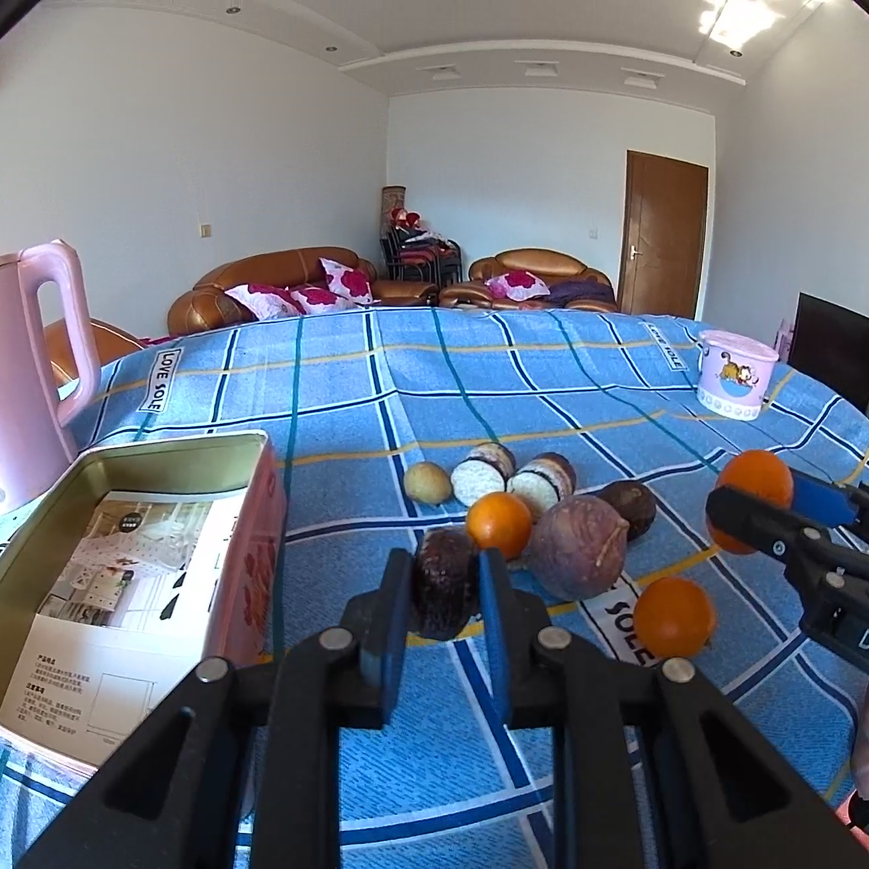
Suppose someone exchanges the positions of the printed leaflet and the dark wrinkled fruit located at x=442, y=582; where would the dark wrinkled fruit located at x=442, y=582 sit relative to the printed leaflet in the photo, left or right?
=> left
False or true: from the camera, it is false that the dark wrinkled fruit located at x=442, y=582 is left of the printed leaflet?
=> true
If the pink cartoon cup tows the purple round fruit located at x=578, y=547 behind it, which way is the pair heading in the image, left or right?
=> right
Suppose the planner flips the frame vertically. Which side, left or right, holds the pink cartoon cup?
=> right
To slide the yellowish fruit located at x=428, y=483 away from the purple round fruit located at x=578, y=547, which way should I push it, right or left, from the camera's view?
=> left
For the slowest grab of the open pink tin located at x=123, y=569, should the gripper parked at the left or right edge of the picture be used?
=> right
